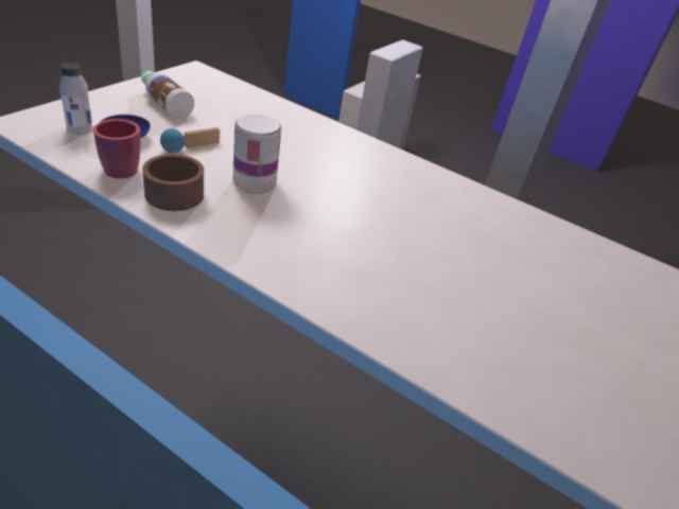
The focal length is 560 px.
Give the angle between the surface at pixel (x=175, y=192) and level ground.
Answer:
Around 90 degrees.
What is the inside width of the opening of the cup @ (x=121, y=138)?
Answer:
Around 5.8 centimeters.
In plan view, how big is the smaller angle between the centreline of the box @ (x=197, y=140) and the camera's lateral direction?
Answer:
Around 35 degrees.
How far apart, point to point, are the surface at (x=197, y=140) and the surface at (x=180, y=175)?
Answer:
Around 12.6 centimeters.
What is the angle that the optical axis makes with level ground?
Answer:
Around 38 degrees.
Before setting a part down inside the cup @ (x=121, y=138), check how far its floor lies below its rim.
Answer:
Around 6.6 centimeters.
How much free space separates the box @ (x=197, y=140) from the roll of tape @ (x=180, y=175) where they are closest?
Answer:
Around 10.6 centimeters.
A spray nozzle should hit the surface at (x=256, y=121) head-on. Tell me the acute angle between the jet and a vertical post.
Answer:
Around 0 degrees.
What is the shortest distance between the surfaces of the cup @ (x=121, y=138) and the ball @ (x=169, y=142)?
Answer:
Around 5.2 centimeters.
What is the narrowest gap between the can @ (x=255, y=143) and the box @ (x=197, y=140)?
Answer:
Around 10.9 centimeters.
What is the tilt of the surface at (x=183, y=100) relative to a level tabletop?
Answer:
Around 90 degrees.
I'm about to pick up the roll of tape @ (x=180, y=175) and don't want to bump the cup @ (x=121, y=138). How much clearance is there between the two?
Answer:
Around 3.2 centimeters.
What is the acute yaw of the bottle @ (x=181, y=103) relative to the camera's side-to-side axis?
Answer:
Around 49 degrees.
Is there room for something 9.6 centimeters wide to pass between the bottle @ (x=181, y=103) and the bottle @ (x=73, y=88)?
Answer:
Yes.
